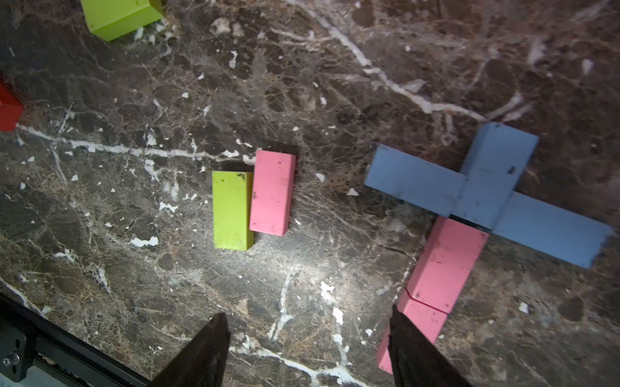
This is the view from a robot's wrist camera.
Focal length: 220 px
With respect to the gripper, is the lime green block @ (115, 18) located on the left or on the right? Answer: Left!
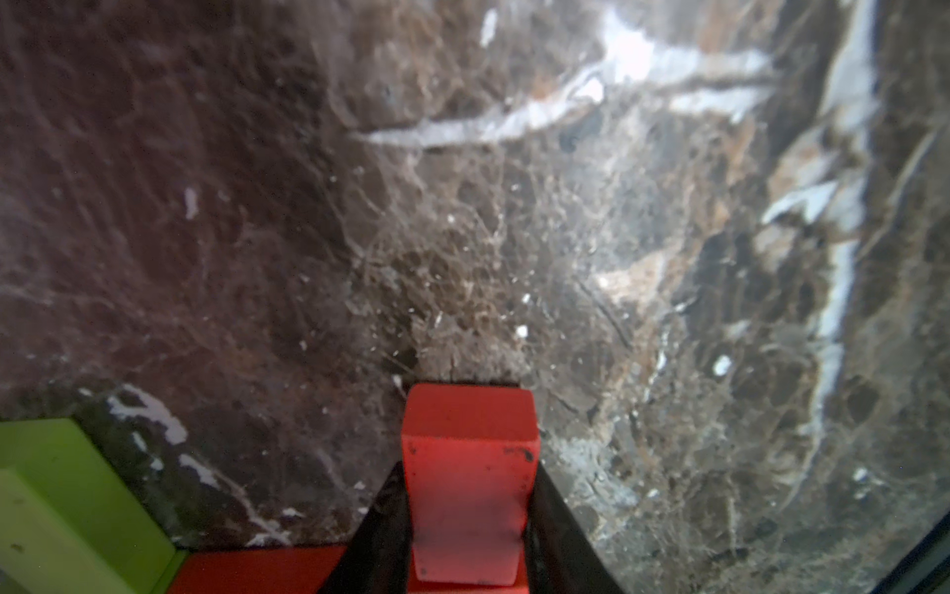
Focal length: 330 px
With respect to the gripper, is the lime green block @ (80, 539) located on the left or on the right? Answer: Left!
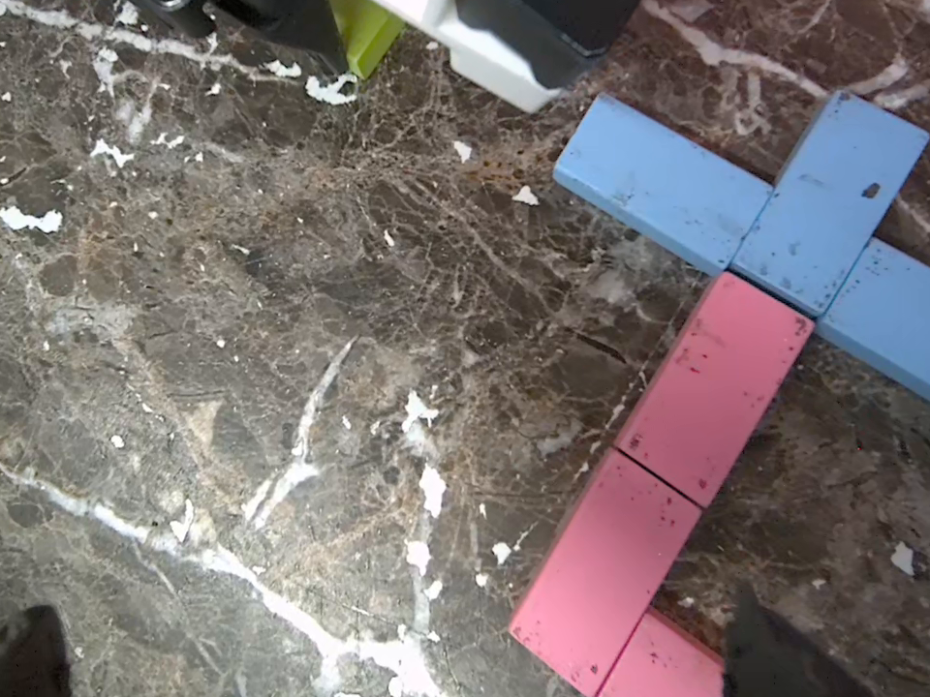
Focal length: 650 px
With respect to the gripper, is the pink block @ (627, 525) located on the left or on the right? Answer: Right!
